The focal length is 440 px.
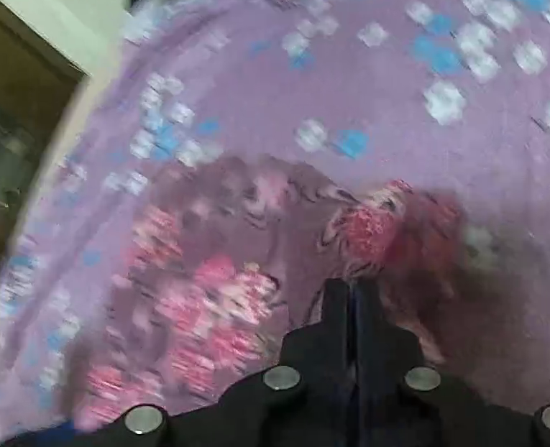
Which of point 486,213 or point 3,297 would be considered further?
point 3,297

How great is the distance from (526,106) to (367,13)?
0.638 ft

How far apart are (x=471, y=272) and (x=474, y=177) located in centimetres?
5.3

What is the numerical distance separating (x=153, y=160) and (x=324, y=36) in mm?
209

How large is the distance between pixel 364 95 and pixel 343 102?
0.017 meters

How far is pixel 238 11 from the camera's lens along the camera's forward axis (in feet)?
1.593

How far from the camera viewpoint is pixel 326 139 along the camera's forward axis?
298 mm

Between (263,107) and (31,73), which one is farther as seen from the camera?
(31,73)

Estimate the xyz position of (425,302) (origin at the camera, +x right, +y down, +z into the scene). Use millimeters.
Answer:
(64, 35, 183)

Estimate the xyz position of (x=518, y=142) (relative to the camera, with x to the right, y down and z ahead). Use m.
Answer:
(0.125, -0.040, 0.201)

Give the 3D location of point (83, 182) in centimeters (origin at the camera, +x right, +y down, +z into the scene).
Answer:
(-25.6, -4.8, 54.8)

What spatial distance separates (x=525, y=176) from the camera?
19.1cm

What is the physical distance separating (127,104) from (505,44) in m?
0.457

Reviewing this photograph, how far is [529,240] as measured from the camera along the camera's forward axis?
0.581 ft

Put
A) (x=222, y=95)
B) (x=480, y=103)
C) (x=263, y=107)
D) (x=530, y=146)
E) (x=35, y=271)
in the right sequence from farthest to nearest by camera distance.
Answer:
(x=35, y=271) → (x=222, y=95) → (x=263, y=107) → (x=480, y=103) → (x=530, y=146)

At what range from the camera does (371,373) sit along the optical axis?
0.287 ft

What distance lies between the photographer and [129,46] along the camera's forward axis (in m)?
0.579

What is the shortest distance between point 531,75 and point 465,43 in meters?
0.061

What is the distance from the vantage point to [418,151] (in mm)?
243

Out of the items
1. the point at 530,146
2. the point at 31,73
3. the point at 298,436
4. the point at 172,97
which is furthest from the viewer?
the point at 31,73

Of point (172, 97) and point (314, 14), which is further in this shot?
point (172, 97)

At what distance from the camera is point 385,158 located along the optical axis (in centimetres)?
25.6

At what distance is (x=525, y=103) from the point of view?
207 millimetres
